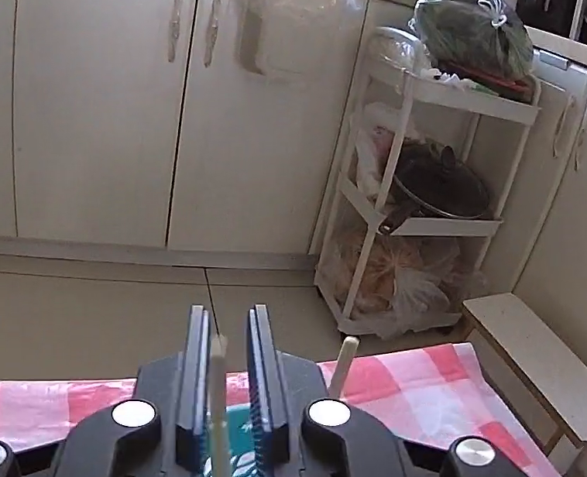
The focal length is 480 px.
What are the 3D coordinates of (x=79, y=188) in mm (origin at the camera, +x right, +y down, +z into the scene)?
(-483, -110, 1001)

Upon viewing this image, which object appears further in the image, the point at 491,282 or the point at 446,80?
the point at 491,282

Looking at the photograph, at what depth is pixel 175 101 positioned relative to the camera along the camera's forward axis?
0.96m

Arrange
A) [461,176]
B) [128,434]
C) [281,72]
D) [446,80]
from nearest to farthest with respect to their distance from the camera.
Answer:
[128,434] < [446,80] < [281,72] < [461,176]

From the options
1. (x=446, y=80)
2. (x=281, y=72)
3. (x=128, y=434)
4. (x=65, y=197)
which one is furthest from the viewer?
(x=65, y=197)

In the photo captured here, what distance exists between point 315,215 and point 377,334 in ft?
1.10

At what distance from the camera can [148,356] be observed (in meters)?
0.94

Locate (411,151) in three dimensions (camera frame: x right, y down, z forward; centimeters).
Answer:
(28.4, -20.1, 109.9)

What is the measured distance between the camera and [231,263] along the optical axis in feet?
4.07

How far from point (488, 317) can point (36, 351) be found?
897mm

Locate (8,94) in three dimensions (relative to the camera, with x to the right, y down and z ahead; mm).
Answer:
(-593, -299, 838)

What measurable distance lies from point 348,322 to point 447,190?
0.38 metres

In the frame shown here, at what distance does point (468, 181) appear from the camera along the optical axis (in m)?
1.09

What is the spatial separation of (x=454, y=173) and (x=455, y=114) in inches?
6.41

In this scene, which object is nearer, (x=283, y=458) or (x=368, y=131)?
(x=283, y=458)

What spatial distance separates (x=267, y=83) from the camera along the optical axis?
0.99m

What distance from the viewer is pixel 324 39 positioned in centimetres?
85.2

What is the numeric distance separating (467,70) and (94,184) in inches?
32.64

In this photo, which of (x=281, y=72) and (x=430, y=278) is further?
(x=430, y=278)

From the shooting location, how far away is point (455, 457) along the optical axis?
0.07 m

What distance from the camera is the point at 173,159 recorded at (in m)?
1.03

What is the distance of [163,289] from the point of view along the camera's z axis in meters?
1.13

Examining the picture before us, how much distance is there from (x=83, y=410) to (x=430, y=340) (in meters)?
0.96
